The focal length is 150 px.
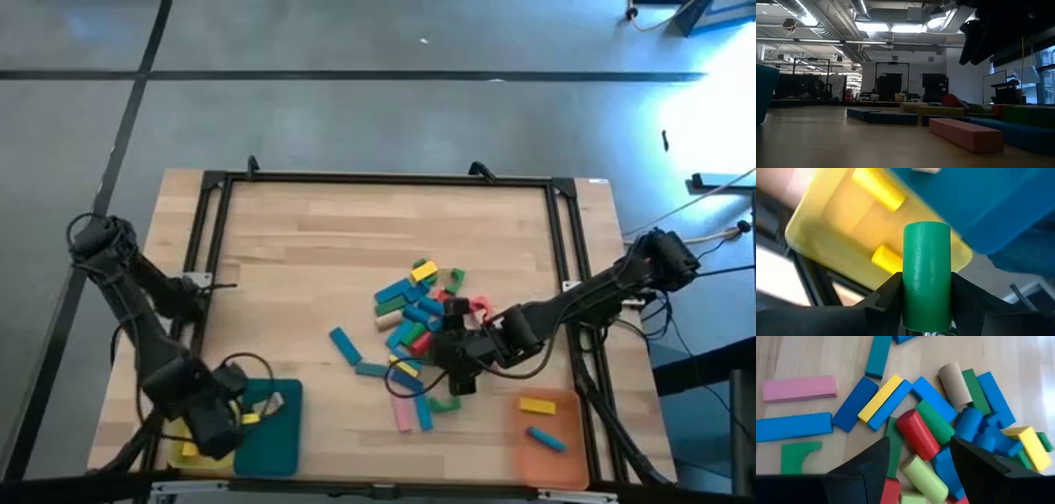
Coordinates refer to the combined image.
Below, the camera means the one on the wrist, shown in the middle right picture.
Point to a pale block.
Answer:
[925,169]

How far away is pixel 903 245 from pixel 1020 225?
16.3cm

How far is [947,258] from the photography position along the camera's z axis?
8.8cm

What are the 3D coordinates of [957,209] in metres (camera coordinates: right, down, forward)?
(0.073, -0.065, 0.220)

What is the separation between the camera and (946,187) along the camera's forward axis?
203 mm

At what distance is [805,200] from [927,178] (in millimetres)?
142

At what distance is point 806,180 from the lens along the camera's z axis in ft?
0.622

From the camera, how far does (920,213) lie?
0.728ft

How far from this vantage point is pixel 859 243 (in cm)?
24.0

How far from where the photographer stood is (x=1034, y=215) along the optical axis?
17.1cm

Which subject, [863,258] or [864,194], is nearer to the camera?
[864,194]

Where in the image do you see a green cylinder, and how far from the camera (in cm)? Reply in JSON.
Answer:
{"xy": [926, 273], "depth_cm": 8.3}

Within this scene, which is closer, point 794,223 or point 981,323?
point 981,323

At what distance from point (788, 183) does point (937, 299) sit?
229mm

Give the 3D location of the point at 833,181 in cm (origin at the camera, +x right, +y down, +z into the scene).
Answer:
(-8.7, -8.6, 17.9)

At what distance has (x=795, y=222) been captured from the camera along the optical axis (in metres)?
0.155

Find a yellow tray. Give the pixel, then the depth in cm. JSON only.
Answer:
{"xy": [816, 238], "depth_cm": 19.4}

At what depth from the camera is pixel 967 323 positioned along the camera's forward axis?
73 millimetres

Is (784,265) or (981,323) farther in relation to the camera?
(784,265)

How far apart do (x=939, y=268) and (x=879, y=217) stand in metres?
0.161
